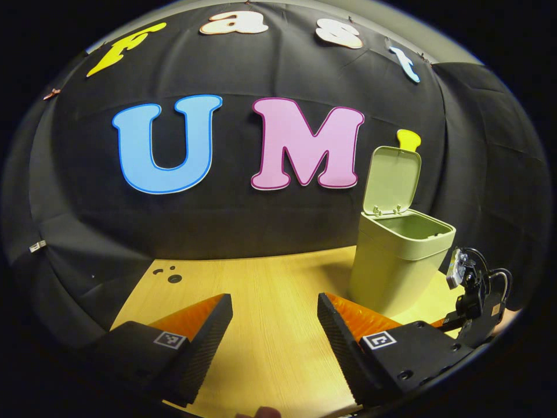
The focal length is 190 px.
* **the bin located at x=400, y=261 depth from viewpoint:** 289 mm
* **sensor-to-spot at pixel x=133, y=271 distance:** 548 mm
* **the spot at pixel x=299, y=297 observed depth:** 479 mm
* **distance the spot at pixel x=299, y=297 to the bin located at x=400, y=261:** 312 mm
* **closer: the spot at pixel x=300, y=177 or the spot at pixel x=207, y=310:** The spot at pixel x=207, y=310
